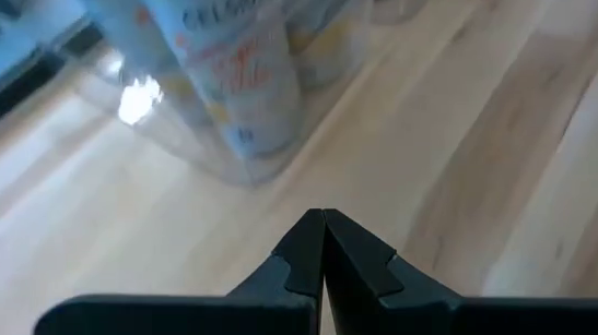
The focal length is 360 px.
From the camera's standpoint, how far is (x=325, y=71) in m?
0.23

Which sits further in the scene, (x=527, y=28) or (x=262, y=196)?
(x=527, y=28)

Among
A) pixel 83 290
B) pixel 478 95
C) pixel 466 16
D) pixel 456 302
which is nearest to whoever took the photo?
pixel 456 302

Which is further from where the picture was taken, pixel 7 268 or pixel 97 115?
pixel 97 115

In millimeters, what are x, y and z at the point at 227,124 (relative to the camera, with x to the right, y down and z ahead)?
(-40, -24, 198)

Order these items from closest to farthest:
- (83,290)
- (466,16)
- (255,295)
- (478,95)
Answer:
(255,295) < (83,290) < (478,95) < (466,16)

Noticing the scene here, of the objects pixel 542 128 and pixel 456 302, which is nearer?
pixel 456 302

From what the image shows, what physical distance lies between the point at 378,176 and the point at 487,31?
13.8 cm

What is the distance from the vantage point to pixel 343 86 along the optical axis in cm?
24.2

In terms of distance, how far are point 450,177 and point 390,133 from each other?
0.04m

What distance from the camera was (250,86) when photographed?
0.18m

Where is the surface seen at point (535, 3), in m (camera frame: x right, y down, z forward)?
(0.168, -0.117, 0.250)

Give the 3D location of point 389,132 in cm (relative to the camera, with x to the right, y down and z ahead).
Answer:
(5.5, -2.1, 21.6)

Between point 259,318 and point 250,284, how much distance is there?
0.092 feet

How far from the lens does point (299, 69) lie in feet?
0.71

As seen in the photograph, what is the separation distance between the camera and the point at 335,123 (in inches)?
8.93

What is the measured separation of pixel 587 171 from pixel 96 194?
28.7 cm

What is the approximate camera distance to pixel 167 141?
0.802 feet

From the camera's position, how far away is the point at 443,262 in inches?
6.78

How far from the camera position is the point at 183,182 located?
22.4cm

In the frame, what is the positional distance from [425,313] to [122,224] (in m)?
0.21

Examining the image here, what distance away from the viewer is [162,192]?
0.733 ft

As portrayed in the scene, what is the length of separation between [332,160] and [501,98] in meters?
0.11
